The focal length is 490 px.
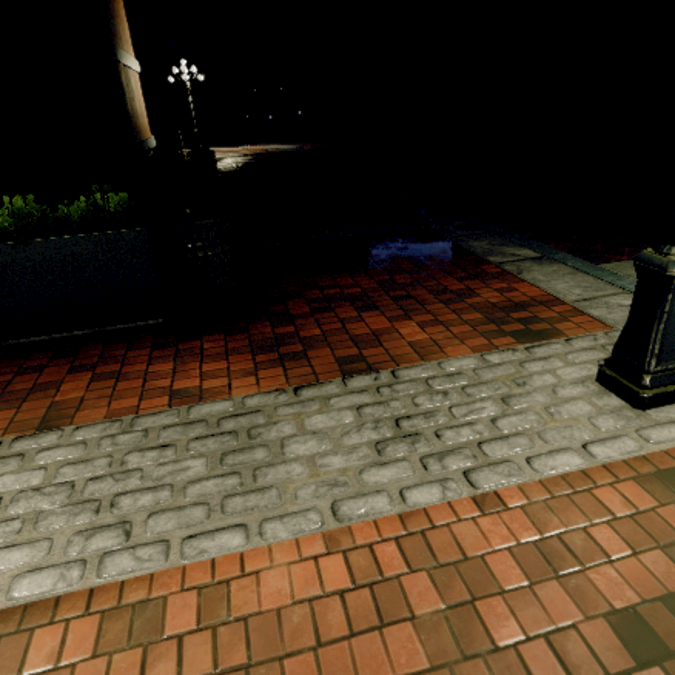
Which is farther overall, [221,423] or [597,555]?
[221,423]

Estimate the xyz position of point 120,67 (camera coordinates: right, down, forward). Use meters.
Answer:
(-6.61, -8.26, 15.23)

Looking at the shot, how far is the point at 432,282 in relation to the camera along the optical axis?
5.03 metres

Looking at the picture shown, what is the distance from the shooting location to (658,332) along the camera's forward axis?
2.71 meters

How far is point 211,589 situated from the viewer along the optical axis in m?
1.99

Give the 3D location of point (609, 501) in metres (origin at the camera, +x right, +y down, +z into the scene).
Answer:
(1.26, 0.76, 2.25)

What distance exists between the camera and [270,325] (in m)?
4.32

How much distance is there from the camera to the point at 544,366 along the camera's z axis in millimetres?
3349

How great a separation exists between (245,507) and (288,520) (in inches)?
9.2

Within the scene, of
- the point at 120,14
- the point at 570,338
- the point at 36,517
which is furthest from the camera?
the point at 120,14

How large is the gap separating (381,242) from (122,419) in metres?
4.35

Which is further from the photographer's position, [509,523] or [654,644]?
[509,523]

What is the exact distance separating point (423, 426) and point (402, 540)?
810 millimetres

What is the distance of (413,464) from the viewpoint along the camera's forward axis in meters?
2.54

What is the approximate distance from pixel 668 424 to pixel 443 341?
1.58 m

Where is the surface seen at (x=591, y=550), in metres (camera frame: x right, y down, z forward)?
(1.05, 0.89, 2.02)

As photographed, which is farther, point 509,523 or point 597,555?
point 509,523

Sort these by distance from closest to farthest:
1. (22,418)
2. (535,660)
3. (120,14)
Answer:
1. (535,660)
2. (22,418)
3. (120,14)

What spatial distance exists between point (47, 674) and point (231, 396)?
1774 mm

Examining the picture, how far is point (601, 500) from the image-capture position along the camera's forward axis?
2265 millimetres

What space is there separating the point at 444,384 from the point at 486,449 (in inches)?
26.7

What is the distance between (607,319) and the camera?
3.94 m

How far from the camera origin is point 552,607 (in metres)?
1.81
